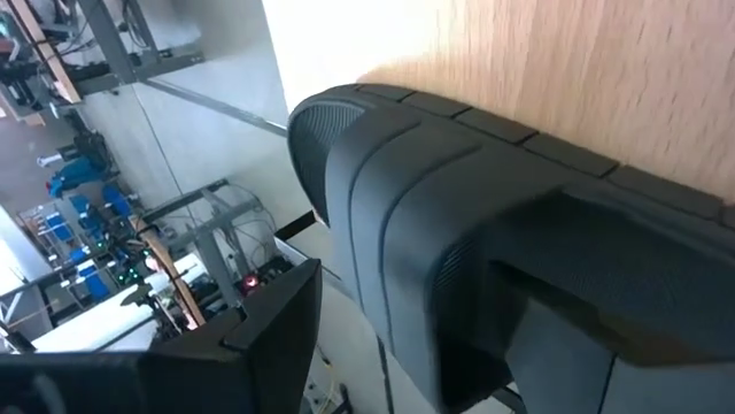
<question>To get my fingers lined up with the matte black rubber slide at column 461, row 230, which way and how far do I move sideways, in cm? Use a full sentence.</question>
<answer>Taken left-right from the claw, the matte black rubber slide at column 461, row 230 is located 1.0cm to the right.</answer>
